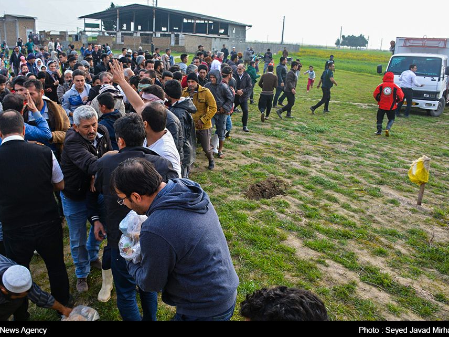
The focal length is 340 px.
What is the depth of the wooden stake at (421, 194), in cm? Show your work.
Edge pixels: (423, 182), (418, 205)
Real size ~ 42.0 cm
Size in the image = sqrt((423 - 418)**2 + (205 - 182)**2) = 24 px
Depth = focal length * real size / size in the image = 340 * 42.0 / 24 = 595.0 cm
